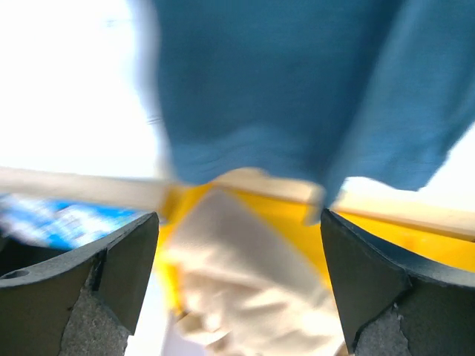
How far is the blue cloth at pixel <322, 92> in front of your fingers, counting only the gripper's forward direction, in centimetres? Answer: 5 centimetres.
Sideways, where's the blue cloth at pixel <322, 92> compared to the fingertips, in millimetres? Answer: Right by 44 millimetres.
